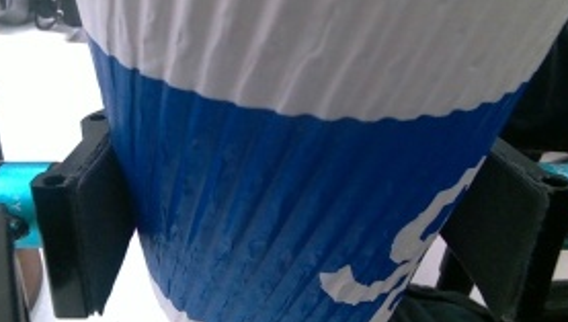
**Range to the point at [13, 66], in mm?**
445 mm

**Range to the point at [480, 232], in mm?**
82 mm

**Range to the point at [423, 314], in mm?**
394 mm

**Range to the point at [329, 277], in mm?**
73 mm

